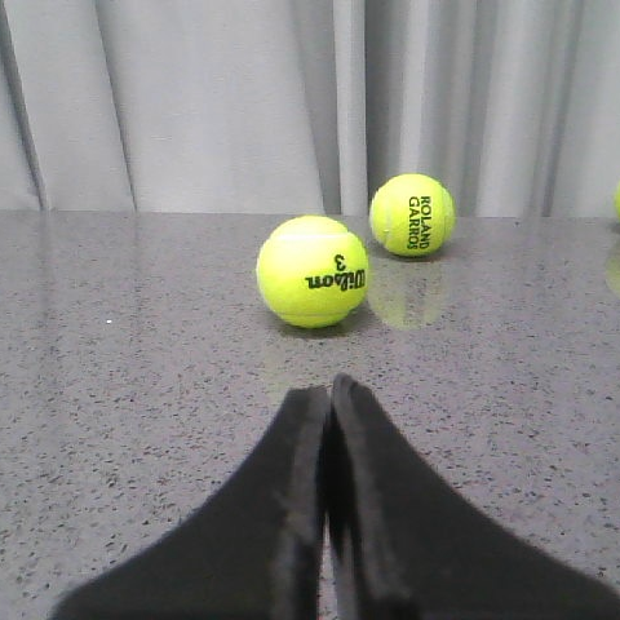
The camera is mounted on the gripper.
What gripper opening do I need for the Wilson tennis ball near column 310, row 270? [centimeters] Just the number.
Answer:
7
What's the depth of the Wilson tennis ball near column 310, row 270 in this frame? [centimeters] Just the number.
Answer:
36
